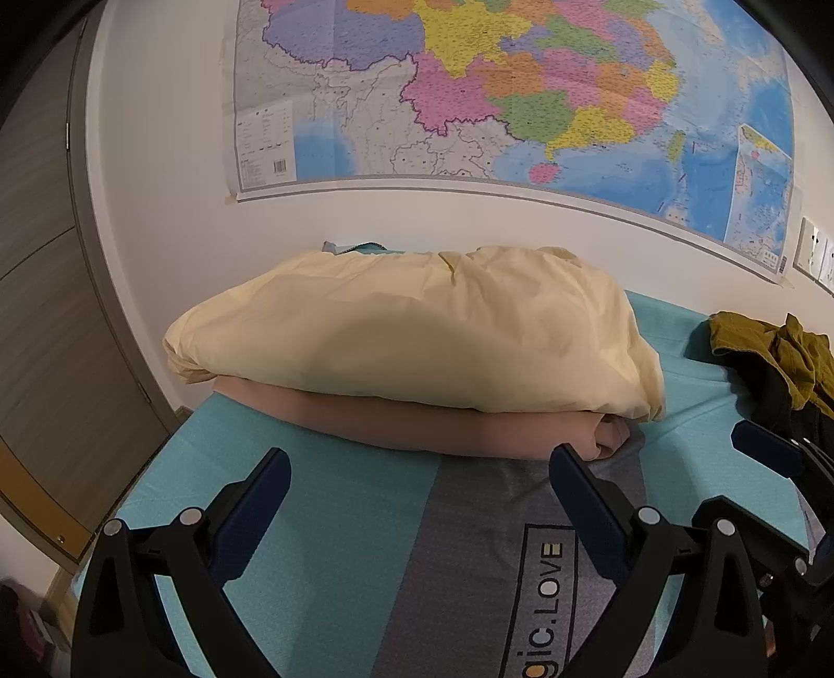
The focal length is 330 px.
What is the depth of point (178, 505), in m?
0.190
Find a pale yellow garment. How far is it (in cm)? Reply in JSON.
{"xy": [412, 329], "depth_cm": 24.0}
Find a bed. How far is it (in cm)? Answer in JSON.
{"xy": [334, 501], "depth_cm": 21.4}
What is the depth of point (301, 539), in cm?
18.7
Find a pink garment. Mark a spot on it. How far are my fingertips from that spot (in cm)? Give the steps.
Where the fingertips would meet: pixel (417, 447), depth ≈ 13.1 cm
Pink garment: pixel (443, 425), depth ≈ 23.6 cm
Forward = object depth − fingertip depth = 23.6 − 13.1 = 10.5 cm
Right of the fingertips ≈ 1.9 cm
Down from the fingertips ≈ 1.1 cm
Distance = √(forward² + right² + down²) = √(10.5² + 1.9² + 1.1²) = 10.7 cm
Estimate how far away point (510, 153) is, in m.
0.322
